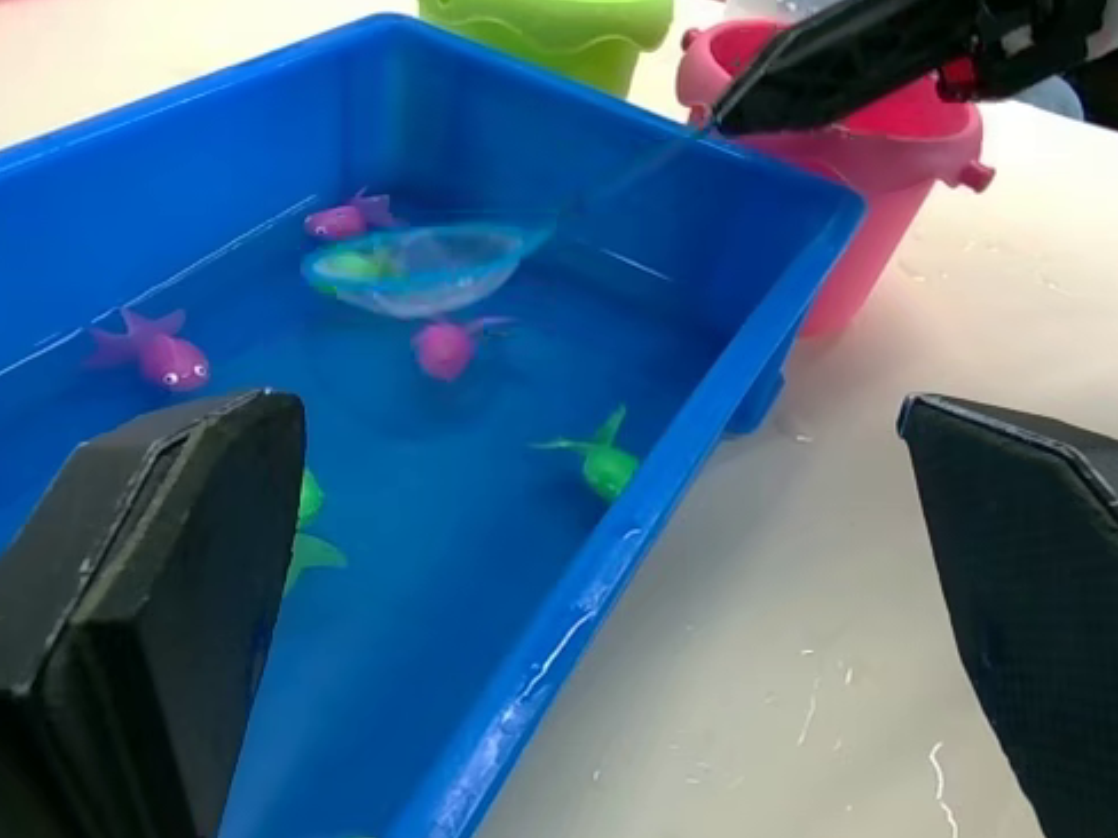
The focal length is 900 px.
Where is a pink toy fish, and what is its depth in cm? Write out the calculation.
Location: (172, 365)
Edge pixels: (97, 349), (203, 353)
Span in the image = √((203 − 97)² + (353 − 349)²) = 106 px
Real span ≈ 2.9 cm
Depth = focal length × real span ÷ span in the image = 900 × 2.9 ÷ 106 = 24.6 cm
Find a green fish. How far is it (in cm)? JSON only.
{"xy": [599, 470], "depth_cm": 26.0}
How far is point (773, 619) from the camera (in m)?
0.255
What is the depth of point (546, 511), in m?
0.254
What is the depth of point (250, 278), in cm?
30.8
